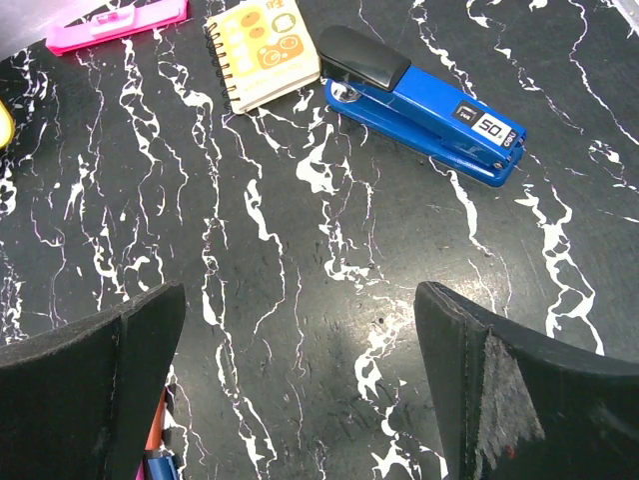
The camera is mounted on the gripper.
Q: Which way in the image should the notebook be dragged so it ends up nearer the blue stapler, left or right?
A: right
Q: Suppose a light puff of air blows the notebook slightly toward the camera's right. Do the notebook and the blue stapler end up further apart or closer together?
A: closer together
